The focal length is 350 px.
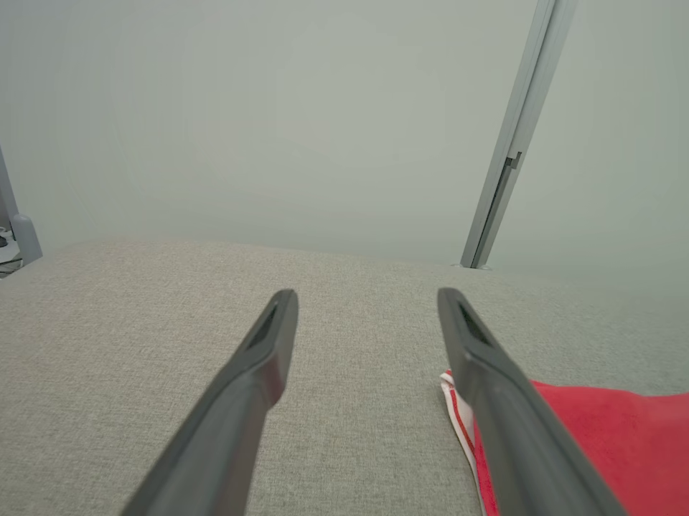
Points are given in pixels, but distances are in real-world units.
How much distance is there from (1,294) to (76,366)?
161 millimetres

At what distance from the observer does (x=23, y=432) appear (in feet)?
0.736

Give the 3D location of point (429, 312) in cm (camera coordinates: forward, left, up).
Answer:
(36.8, -8.9, -5.8)

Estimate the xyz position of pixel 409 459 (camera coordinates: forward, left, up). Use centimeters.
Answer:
(22.3, -4.1, -12.7)

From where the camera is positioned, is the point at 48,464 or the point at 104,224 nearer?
the point at 48,464

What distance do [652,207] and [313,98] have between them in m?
0.748

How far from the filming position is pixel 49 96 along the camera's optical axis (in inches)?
25.71

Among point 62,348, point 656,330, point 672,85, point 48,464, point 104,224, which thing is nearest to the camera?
point 48,464

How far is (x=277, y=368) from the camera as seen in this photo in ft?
0.270

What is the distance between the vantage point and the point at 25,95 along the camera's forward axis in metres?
0.653

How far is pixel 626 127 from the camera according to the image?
0.639m

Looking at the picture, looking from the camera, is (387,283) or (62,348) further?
(387,283)

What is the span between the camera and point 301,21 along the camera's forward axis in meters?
0.587

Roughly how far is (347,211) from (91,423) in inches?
22.58

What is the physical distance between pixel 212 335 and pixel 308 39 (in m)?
0.528

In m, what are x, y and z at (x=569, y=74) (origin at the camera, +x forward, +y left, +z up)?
(0.612, -0.418, 0.344)

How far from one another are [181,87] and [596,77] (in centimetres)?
75.9

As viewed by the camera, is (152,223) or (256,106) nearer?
(256,106)

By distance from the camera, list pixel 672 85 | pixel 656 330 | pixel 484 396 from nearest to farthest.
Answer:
pixel 484 396 → pixel 656 330 → pixel 672 85

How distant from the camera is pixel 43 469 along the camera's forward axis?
206 mm

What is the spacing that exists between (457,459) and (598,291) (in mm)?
393

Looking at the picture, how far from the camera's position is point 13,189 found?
74.2 cm

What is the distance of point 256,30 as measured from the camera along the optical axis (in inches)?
23.46
